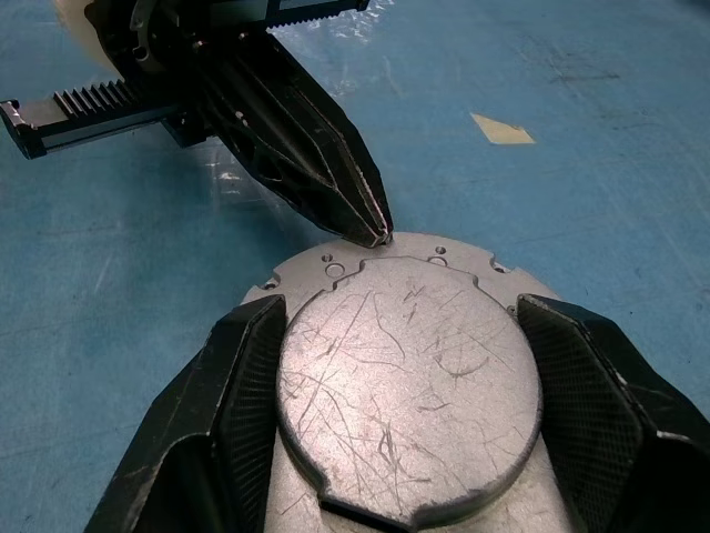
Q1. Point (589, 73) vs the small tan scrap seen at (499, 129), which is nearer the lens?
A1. small tan scrap seen at (499, 129)

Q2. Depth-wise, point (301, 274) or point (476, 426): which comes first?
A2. point (476, 426)

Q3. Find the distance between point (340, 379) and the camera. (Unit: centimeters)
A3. 8.5

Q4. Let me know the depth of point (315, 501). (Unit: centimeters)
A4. 7.4

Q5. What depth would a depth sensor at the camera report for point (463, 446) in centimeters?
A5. 7.6

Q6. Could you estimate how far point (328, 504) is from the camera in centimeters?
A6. 7.1

